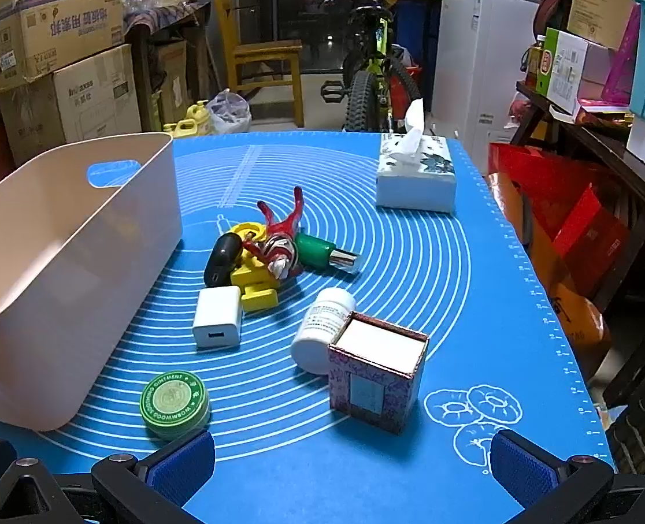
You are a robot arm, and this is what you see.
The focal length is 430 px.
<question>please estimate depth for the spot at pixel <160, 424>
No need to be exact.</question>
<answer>10 inches</answer>
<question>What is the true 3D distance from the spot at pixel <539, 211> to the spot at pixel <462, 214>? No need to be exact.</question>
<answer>27 inches</answer>
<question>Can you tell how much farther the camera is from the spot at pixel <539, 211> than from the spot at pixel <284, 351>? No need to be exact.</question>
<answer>28 inches</answer>
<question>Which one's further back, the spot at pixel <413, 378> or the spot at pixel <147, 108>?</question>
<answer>the spot at pixel <147, 108></answer>
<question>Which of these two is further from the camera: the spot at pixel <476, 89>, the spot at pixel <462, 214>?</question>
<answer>the spot at pixel <476, 89></answer>
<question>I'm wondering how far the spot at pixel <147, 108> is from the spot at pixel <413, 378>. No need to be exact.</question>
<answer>59 inches</answer>
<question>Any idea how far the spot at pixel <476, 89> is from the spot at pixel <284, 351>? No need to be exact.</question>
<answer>58 inches</answer>
